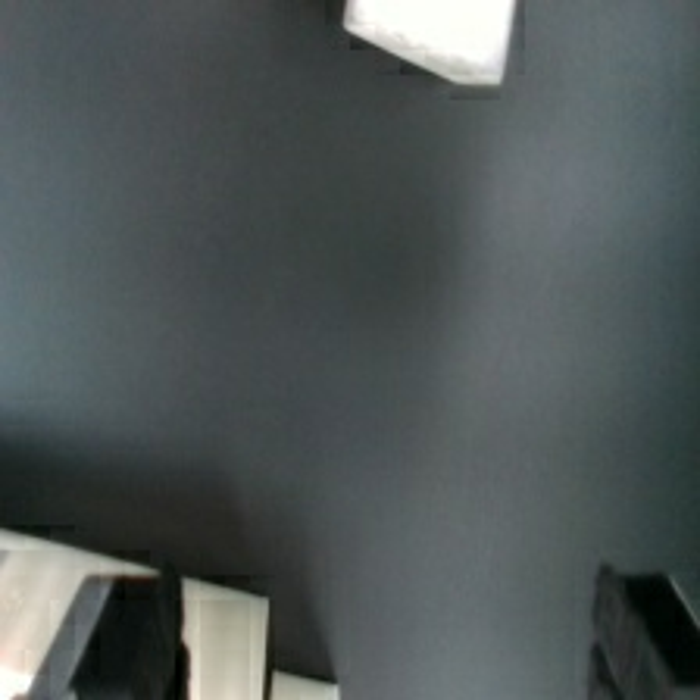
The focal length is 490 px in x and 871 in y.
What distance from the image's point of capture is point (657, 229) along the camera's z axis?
5.52 inches

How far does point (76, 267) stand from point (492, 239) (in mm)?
109

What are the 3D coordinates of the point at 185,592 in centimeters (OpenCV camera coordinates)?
(-4.9, 4.0, 14.2)

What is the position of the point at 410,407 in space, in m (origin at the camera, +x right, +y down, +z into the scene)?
(0.016, 0.010, 0.142)

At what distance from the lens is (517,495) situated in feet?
0.492

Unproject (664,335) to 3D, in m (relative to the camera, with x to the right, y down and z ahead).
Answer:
(0.091, -0.001, 0.146)

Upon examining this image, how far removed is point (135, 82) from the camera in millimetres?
121

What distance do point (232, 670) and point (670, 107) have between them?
14.6 cm

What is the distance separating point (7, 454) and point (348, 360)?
3.65 inches

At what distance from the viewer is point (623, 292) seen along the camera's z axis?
142 mm

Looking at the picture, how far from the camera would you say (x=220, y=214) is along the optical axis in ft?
0.420

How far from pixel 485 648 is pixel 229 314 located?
0.099 m

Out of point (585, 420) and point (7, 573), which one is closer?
point (7, 573)

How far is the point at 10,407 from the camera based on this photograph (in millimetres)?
131

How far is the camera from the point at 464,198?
13.3 cm

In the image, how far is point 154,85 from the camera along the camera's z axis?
121 millimetres

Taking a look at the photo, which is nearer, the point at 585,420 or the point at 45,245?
the point at 45,245

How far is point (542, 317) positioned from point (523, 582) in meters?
0.048

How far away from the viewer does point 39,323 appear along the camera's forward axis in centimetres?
12.8

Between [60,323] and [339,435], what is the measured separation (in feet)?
0.246
